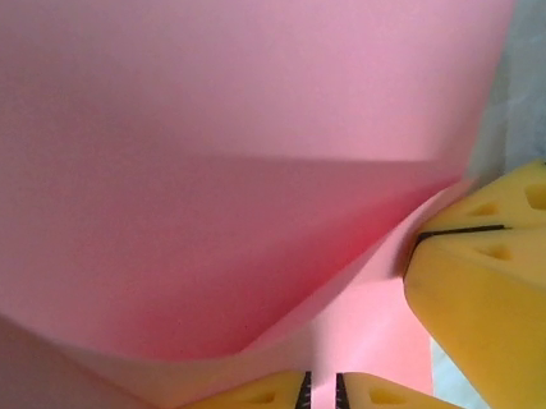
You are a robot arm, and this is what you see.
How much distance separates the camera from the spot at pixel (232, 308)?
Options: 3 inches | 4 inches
3 inches
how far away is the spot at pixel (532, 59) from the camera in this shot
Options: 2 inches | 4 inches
4 inches
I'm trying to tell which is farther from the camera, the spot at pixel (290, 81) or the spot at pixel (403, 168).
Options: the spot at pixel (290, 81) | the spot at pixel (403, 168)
the spot at pixel (403, 168)
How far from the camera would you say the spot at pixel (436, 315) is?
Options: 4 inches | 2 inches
4 inches
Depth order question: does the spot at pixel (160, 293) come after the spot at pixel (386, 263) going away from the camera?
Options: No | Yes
No
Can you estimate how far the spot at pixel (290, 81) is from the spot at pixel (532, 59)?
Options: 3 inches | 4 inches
3 inches
